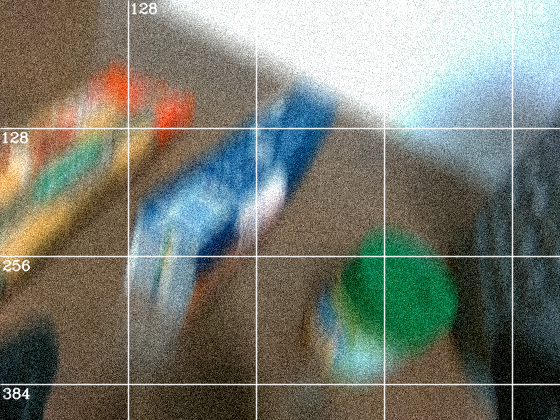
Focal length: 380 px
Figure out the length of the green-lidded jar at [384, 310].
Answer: 10.0 cm
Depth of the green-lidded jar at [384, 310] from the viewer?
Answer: 21.1 cm
